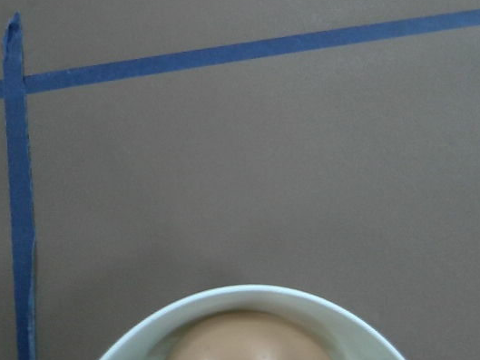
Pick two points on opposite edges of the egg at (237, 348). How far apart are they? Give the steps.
Real size ≈ 5.6 cm
Endpoints: (173, 348), (323, 348)
Size in pixels = 323 - 173 = 150 px
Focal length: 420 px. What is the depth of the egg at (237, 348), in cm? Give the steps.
Distance from the camera = focal length · real size / size in pixels = 420 · 5.6 / 150 = 15.7 cm
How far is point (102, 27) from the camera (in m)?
0.22
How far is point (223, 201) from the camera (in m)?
0.19
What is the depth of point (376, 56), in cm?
22.1
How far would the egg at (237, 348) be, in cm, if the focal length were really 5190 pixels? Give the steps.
Distance from the camera = focal length · real size / size in pixels = 5190 · 5.6 / 150 = 193.8 cm
